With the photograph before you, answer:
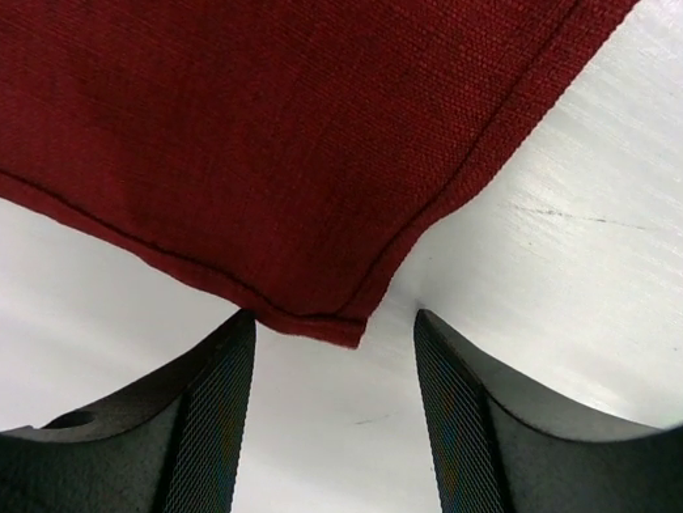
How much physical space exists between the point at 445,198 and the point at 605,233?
41 mm

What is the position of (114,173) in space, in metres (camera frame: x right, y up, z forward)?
(-0.058, 0.021, 0.132)

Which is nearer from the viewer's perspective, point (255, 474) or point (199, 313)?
point (199, 313)

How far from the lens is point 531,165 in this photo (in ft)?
0.39

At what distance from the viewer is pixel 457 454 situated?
100mm

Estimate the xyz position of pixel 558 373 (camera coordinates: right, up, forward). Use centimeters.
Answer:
(6.6, -3.6, 15.6)

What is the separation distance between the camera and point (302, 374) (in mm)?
171

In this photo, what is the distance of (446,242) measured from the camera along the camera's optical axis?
134 mm

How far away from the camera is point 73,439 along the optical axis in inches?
2.24

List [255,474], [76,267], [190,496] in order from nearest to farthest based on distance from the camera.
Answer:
[190,496] → [76,267] → [255,474]

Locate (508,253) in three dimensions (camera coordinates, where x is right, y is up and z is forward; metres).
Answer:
(0.043, 0.001, 0.133)

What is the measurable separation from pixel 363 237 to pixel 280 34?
0.05m

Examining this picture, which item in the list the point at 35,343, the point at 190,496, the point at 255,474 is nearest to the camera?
the point at 190,496

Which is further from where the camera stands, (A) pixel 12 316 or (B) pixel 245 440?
(B) pixel 245 440

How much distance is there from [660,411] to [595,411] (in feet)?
0.34

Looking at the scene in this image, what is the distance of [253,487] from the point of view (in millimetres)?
218

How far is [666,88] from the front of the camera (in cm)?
10.5

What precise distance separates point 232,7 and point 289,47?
0.01 m

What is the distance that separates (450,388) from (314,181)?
0.06m

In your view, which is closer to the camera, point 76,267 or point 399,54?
point 399,54

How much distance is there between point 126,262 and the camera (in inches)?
5.99

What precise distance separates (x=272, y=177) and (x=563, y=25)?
0.07 meters

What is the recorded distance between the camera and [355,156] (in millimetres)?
122
